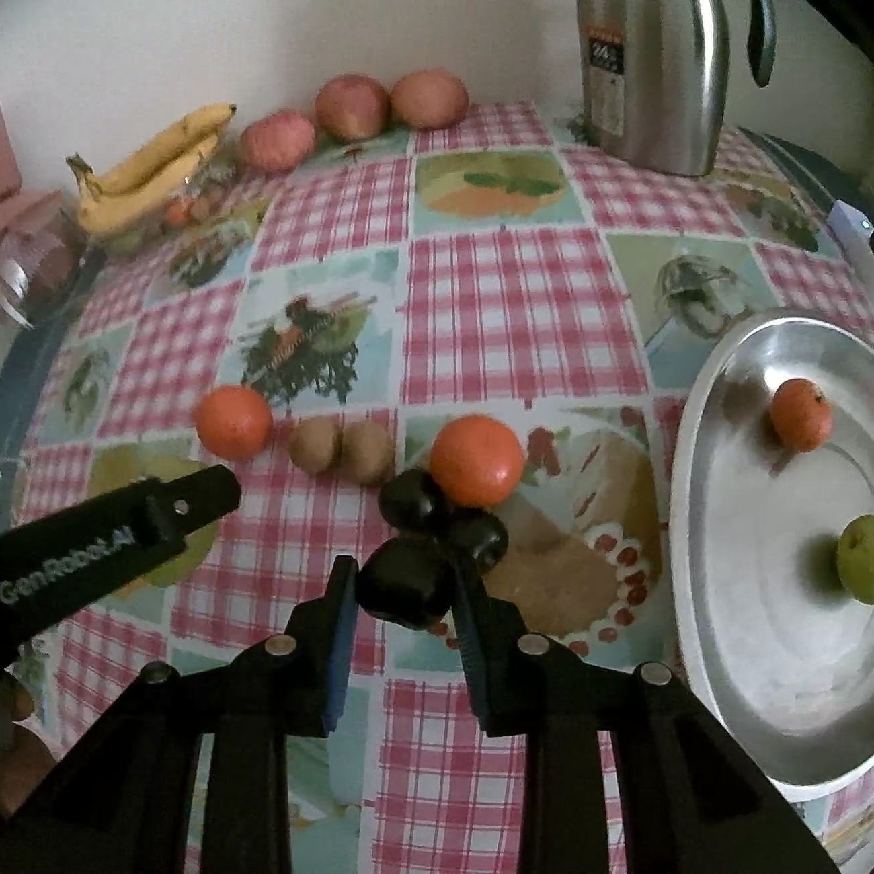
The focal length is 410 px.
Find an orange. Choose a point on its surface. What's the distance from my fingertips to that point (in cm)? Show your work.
Where the fingertips would meet: at (403, 576), depth ≈ 12.9 cm
Orange: at (478, 459), depth ≈ 14.8 cm
Forward = object depth − fingertip depth = 14.8 − 12.9 = 1.9 cm
Right of the fingertips ≈ 2.7 cm
Down from the fingertips ≈ -3.8 cm
Total distance = √(forward² + right² + down²) = √(1.9² + 2.7² + (-3.8)²) = 5.0 cm
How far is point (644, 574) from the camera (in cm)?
14.2
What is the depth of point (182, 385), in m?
0.247
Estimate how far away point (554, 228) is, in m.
0.213
